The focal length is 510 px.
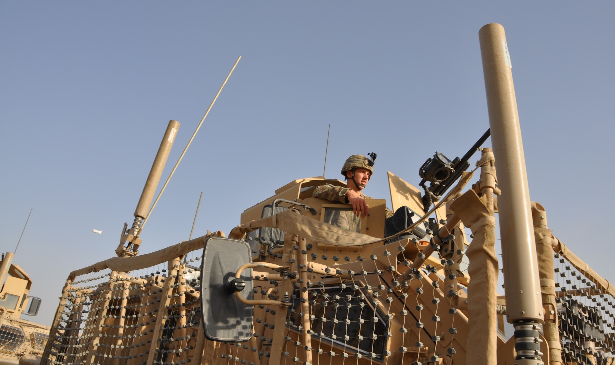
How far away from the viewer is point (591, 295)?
4.78 m

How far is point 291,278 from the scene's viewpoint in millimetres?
3852

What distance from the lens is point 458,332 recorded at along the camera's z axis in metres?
3.74

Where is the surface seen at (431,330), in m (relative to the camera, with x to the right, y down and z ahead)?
(0.96, 1.14, 3.95)

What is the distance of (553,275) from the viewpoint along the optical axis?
4.00 metres

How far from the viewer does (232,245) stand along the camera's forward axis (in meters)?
3.79

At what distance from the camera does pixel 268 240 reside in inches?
251

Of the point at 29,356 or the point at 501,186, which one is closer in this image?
the point at 501,186

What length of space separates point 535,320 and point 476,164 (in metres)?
1.13

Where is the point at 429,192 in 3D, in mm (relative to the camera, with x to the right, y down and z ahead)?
(1698, 133, 7125)

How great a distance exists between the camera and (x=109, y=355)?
5949mm

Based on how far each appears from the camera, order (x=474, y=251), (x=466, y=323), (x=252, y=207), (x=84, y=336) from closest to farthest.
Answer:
1. (x=474, y=251)
2. (x=466, y=323)
3. (x=84, y=336)
4. (x=252, y=207)

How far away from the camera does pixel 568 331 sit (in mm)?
4359

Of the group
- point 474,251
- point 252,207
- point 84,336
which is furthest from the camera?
point 252,207

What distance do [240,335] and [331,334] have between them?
985 mm

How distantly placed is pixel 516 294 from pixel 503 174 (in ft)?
2.34

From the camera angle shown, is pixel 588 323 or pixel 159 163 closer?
pixel 588 323

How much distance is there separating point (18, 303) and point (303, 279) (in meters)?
20.1

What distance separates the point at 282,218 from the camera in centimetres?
411

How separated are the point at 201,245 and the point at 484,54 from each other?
2957 mm

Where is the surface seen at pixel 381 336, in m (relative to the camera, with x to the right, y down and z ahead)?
(0.55, 1.15, 3.82)

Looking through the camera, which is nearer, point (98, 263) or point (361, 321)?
point (361, 321)

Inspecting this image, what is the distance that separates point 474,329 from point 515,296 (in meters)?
0.29
